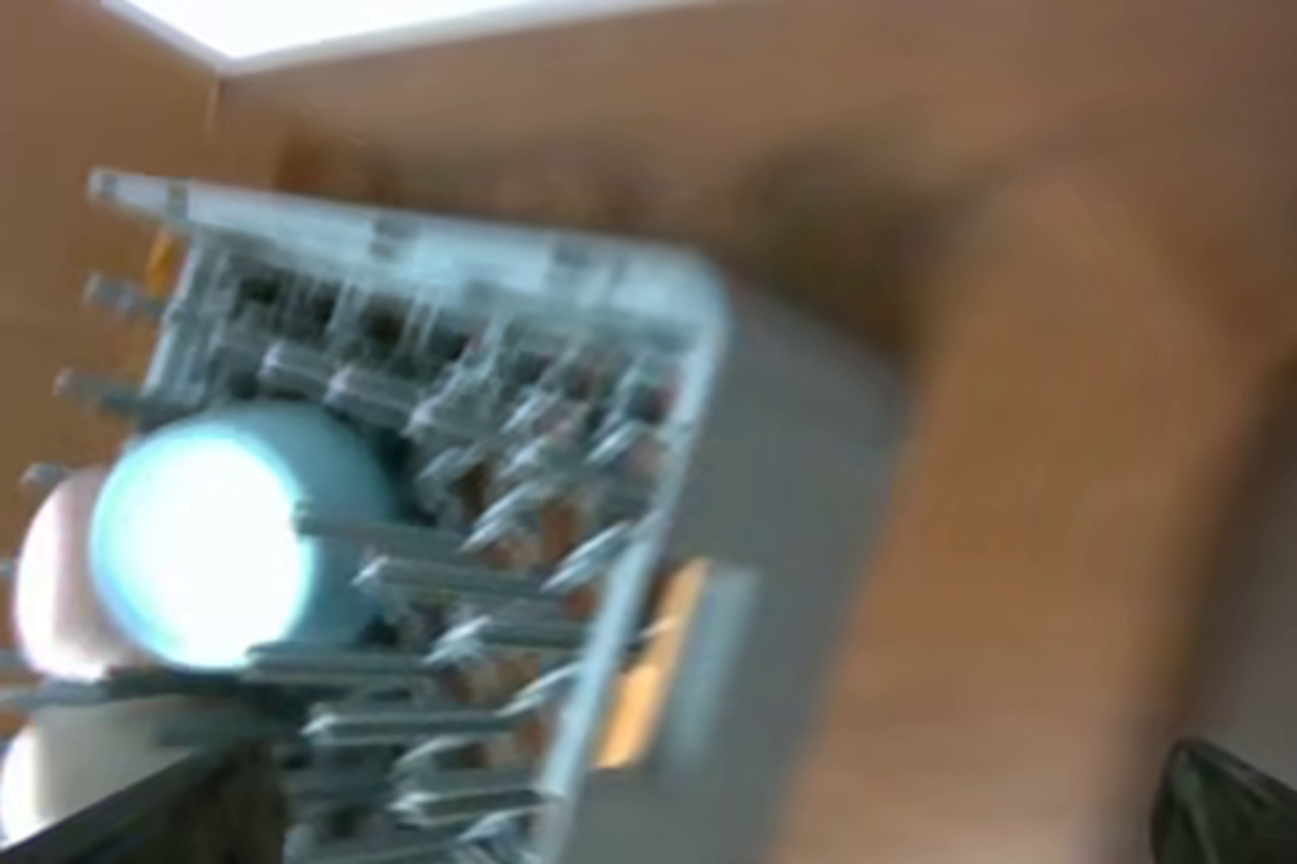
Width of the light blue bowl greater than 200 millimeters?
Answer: No
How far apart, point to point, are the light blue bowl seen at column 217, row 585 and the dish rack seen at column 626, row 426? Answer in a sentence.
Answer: The light blue bowl seen at column 217, row 585 and the dish rack seen at column 626, row 426 sit about 168 millimeters from each other.
